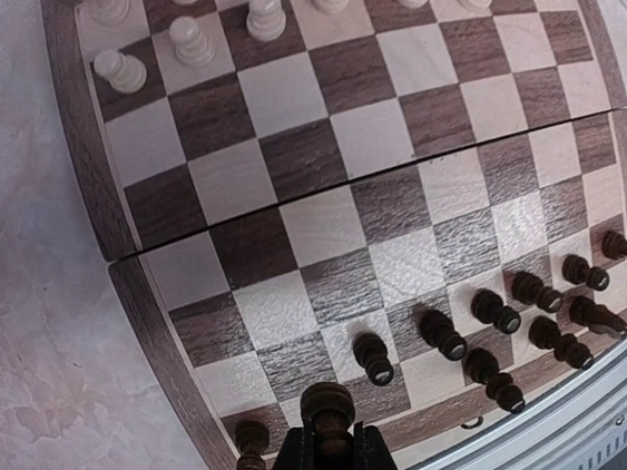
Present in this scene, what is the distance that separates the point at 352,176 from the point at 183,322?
0.319ft

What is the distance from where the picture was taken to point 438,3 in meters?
0.153

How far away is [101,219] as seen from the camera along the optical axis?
6.13 inches

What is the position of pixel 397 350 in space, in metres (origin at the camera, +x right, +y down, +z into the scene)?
(0.039, 0.054, 0.177)

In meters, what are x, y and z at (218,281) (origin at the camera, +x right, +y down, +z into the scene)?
(-0.040, 0.020, 0.164)

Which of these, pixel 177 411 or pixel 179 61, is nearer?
pixel 179 61

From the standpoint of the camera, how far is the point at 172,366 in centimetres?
16.9

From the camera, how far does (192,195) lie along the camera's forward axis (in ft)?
0.518

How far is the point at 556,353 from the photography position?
0.526 ft

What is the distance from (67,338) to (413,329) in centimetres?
18.7

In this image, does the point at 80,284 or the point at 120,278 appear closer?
the point at 120,278

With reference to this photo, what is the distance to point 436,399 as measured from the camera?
0.184 m

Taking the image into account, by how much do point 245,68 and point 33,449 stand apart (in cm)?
27.7

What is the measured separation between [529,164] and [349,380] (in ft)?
0.445

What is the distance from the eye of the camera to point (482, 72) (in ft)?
0.522

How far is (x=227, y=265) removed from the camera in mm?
163

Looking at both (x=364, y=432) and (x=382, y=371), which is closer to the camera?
(x=364, y=432)

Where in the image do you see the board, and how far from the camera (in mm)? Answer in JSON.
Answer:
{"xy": [77, 136], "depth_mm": 149}
